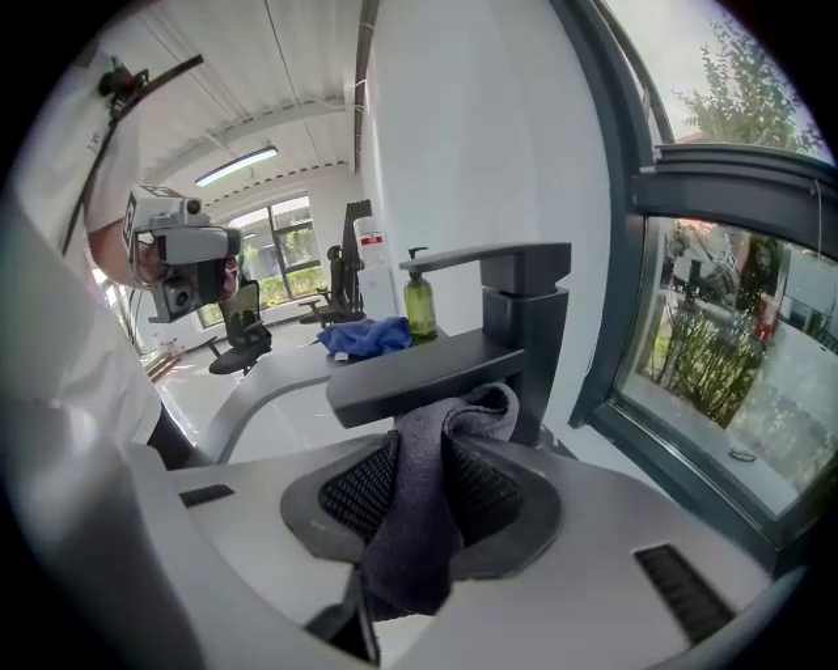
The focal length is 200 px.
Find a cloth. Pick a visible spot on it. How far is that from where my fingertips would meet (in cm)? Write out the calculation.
Where the fingertips would meet: at (412, 430), depth ≈ 10.7 cm
Cloth: at (364, 338), depth ≈ 36.9 cm
Ahead = object depth − fingertip depth = 36.9 − 10.7 = 26.2 cm
Right of the fingertips ≈ -10.7 cm
Down from the fingertips ≈ -5.3 cm
Distance = √(ahead² + right² + down²) = √(26.2² + (-10.7)² + (-5.3)²) = 28.8 cm
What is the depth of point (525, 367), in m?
0.11
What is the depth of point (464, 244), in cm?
43.9
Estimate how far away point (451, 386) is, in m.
0.10
